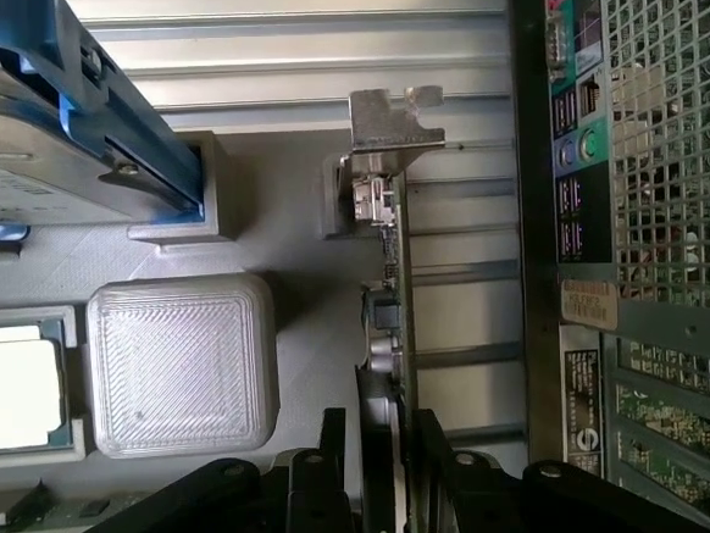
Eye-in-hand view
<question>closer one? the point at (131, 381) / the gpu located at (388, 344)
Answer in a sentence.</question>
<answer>The nearer to the camera, of the point at (131, 381) and the gpu located at (388, 344), is the point at (131, 381).</answer>
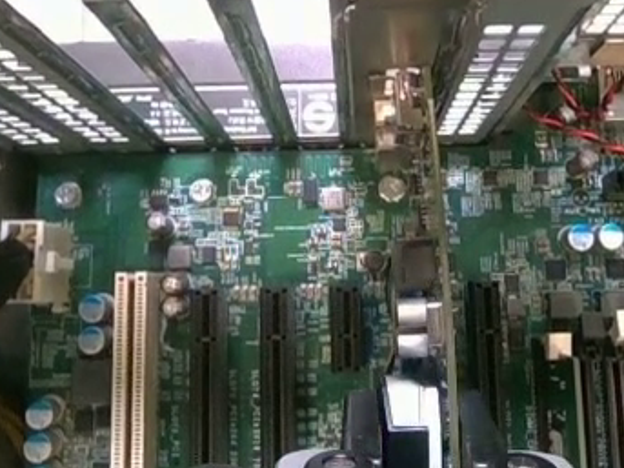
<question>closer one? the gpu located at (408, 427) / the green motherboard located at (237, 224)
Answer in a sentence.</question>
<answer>The nearer to the camera, of the gpu located at (408, 427) and the green motherboard located at (237, 224), is the gpu.</answer>
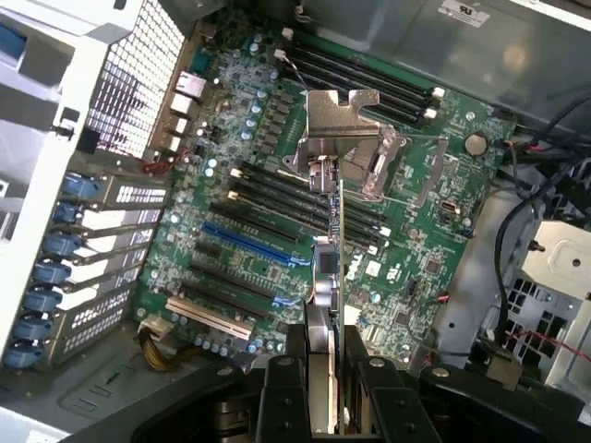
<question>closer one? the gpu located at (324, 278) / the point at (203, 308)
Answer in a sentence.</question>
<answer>The nearer to the camera, of the gpu located at (324, 278) and the point at (203, 308), is the gpu located at (324, 278).</answer>
